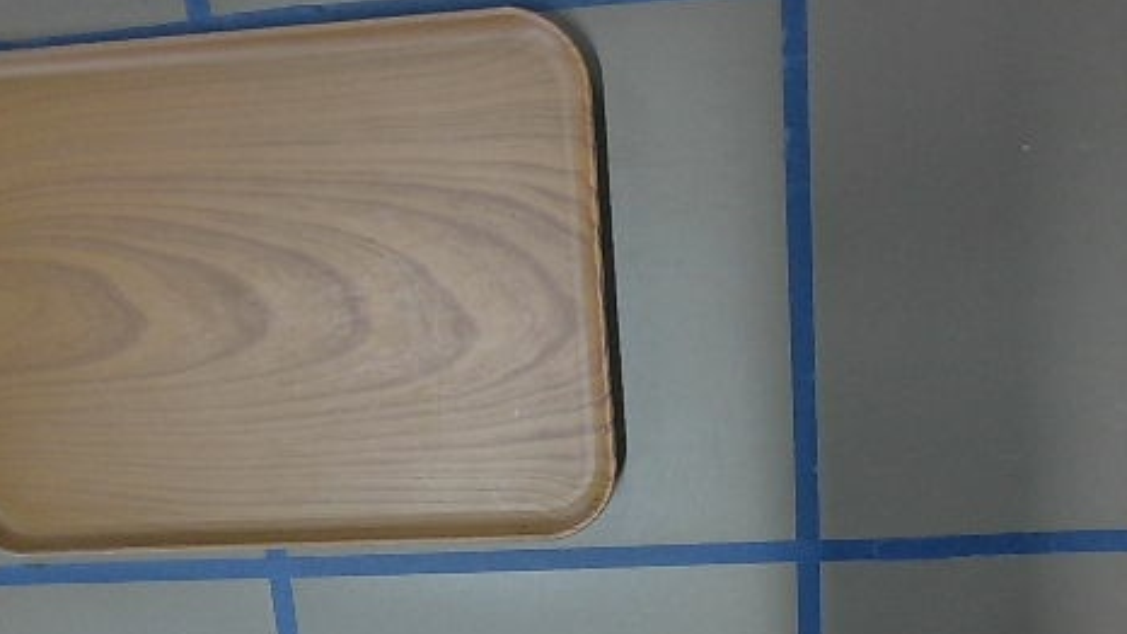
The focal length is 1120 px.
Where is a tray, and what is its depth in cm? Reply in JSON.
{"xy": [259, 289], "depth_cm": 48.3}
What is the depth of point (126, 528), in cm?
51.8
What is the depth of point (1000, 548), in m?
0.48
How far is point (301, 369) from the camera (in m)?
0.49
